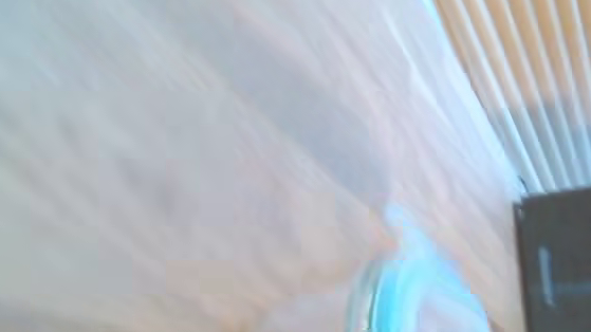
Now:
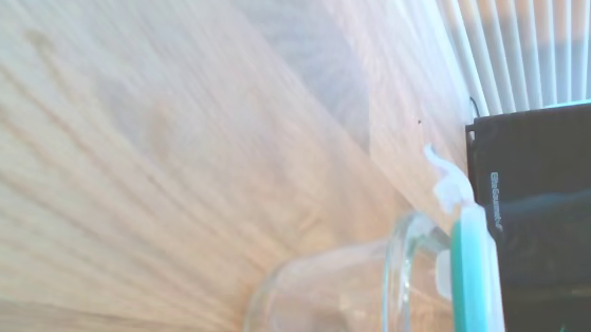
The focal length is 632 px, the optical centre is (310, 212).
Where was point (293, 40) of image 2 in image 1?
[303, 124]
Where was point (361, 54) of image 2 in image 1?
[379, 136]
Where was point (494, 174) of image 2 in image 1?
[543, 252]
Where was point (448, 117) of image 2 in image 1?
[490, 195]
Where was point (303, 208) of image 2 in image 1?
[310, 265]
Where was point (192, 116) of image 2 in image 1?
[199, 182]
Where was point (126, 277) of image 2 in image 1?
[132, 302]
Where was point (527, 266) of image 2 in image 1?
out of view
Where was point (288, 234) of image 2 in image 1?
[292, 285]
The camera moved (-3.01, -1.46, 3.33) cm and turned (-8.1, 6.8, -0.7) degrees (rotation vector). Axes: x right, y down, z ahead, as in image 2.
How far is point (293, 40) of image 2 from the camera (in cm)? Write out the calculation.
In image 1: (303, 124)
Lens distortion: small
Without the rotation = (303, 124) rotated by (8.1, -6.8, 0.7) degrees = (228, 29)
Disparity in x = 228 - 293 = -65 px
Pixels from centre = 228 - 310 = -82 px
Depth = (focal length · move right - pixels from centre · move ahead) / disparity = (632 · (-3.01) - (-82) · 3.33) / (-65) = (-1902.32 - (-273.06)) / (-65) = -1629.26 / (-65) = 25.1 cm
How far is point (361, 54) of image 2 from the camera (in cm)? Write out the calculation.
In image 1: (379, 136)
Lens distortion: small
Without the rotation = (379, 136) rotated by (8.1, -6.8, 0.7) degrees = (306, 44)
Disparity in x = 306 - 361 = -55 px
Pixels from centre = 306 - 310 = -4 px
Depth = (focal length · move right - pixels from centre · move ahead) / disparity = (632 · (-3.01) - (-4) · 3.33) / (-55) = (-1902.32 - (-13.32)) / (-55) = -1889 / (-55) = 34.3 cm
